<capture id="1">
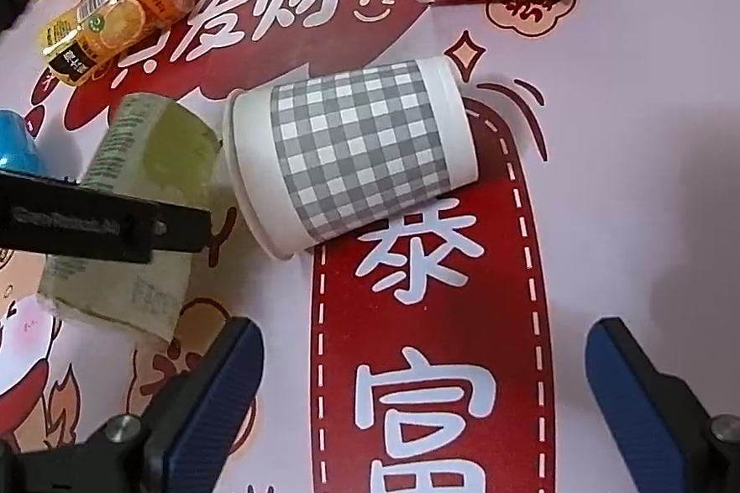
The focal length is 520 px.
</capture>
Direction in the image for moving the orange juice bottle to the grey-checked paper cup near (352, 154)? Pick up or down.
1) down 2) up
1)
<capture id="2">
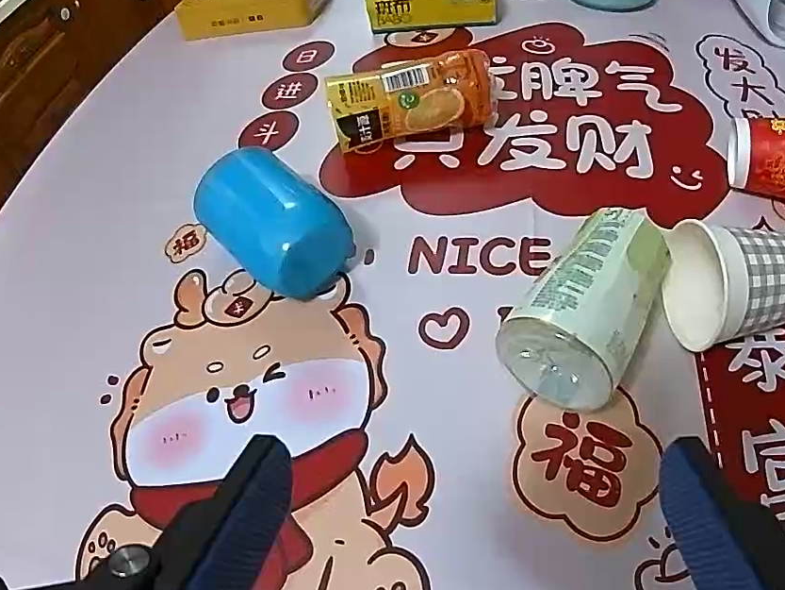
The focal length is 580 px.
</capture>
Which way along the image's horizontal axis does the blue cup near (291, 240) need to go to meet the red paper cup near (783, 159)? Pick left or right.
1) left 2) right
2)
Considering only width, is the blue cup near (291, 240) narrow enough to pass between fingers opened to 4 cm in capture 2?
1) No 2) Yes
1)
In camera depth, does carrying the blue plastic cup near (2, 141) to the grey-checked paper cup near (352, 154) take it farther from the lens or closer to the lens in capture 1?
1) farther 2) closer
2)
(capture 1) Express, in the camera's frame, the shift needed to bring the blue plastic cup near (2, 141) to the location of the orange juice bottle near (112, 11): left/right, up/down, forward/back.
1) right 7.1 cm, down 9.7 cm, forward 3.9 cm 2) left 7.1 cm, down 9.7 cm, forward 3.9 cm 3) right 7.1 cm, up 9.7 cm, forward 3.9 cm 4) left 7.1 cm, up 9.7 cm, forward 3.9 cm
3)
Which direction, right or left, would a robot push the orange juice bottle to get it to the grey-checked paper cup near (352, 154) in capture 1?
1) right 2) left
1)
